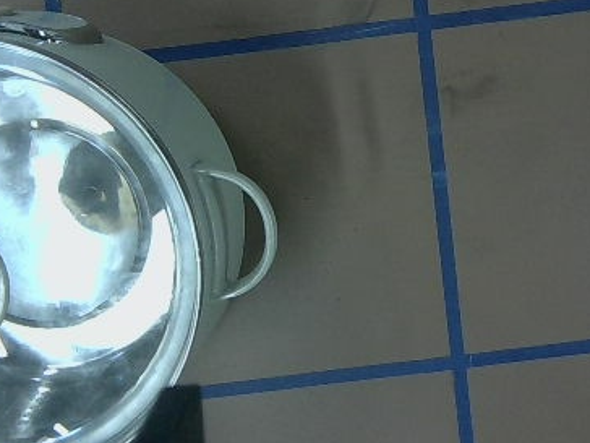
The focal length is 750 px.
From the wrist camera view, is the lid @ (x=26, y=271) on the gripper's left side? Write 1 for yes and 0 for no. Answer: 1
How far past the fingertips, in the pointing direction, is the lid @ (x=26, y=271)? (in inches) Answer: 10.1 in.
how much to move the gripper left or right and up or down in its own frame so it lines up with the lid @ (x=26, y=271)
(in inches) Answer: Left by 8.1 in, down by 2.0 in.
